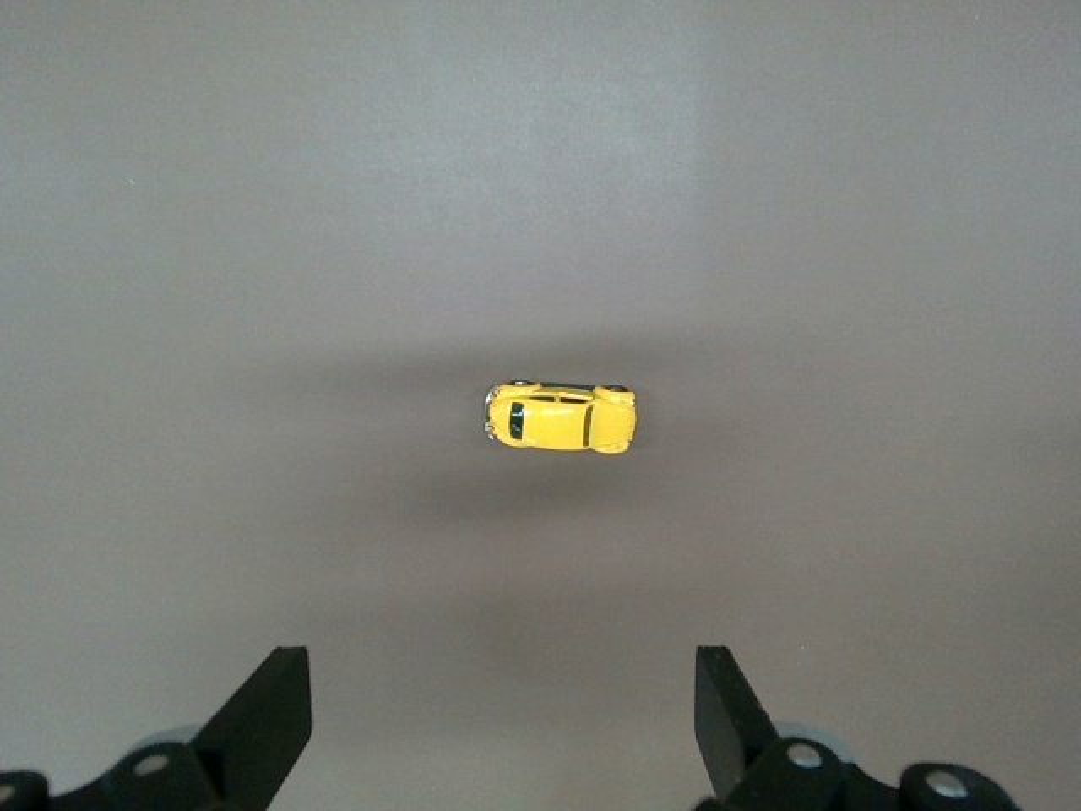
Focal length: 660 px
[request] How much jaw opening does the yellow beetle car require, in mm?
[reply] 48
